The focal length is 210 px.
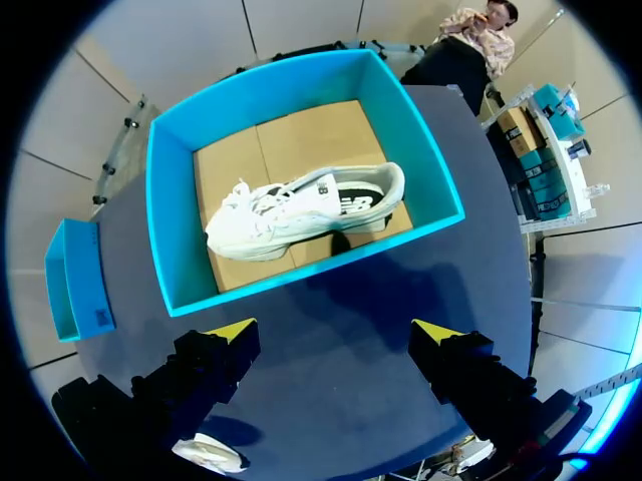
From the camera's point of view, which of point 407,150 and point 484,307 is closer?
point 407,150

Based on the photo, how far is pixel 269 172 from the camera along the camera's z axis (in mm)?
337

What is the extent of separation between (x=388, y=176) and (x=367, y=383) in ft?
1.159

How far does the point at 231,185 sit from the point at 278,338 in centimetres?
27.8

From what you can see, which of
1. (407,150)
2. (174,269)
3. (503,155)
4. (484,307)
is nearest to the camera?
(174,269)

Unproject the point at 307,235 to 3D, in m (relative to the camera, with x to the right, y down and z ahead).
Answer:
(-0.034, -0.013, 0.258)

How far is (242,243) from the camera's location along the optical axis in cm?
26.2

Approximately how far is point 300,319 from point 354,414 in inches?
9.45

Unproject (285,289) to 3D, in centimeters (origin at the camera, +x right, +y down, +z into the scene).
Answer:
(-8.1, 6.9, 33.3)

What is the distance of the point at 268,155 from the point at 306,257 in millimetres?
193

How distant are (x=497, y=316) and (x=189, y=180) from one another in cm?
69.6

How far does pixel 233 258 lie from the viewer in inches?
11.24

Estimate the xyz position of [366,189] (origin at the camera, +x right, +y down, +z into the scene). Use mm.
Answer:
(47, -84, 303)

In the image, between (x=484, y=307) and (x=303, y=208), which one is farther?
(x=484, y=307)

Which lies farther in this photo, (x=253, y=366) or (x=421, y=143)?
(x=253, y=366)

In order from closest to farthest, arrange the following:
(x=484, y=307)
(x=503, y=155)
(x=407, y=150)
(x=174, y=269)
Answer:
(x=174, y=269) < (x=407, y=150) < (x=484, y=307) < (x=503, y=155)

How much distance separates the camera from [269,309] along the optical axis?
32.9 cm

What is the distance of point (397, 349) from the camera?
0.340 metres

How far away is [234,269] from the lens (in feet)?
1.067

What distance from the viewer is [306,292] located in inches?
13.20

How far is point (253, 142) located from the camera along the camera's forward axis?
33.7cm

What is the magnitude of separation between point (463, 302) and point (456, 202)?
9.48 inches

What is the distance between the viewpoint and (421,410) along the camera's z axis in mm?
335
